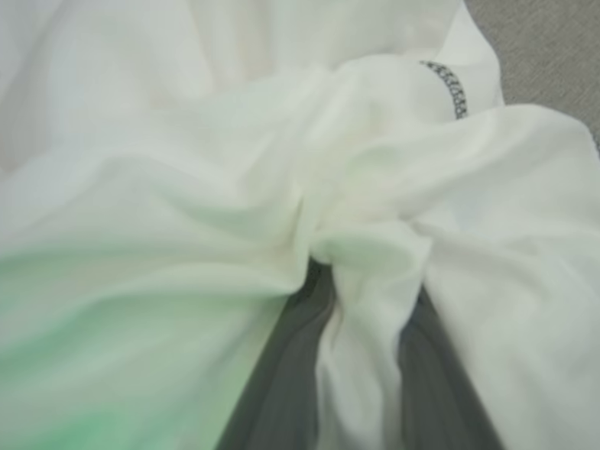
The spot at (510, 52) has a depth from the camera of one hundred sixty millimetres.
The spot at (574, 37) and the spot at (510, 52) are thirty-six millimetres apart.
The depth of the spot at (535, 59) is one hundred sixty millimetres.
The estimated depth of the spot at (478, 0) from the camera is one hundred sixty-seven millimetres.
